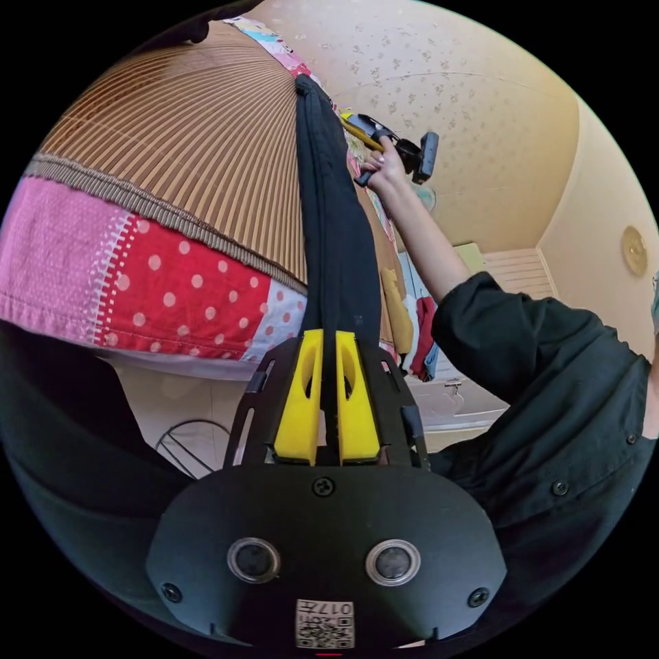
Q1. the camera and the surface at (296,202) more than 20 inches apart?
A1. No

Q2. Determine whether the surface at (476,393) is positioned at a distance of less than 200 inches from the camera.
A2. Yes

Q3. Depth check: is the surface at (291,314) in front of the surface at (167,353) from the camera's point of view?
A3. No

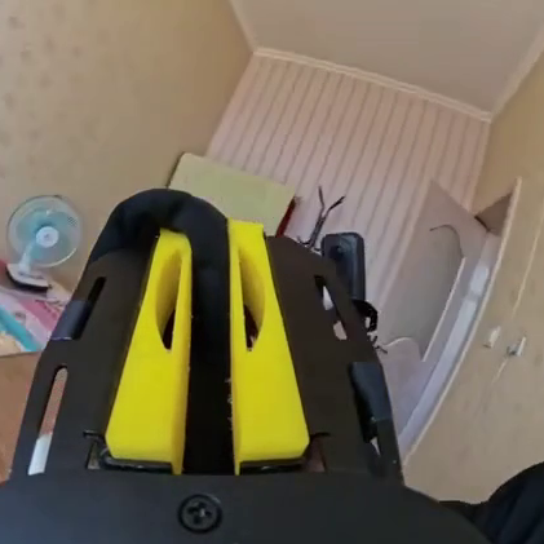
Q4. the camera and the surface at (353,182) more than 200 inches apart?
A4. No

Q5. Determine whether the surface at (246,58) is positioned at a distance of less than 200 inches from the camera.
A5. Yes

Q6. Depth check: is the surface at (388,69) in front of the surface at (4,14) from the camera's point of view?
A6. No

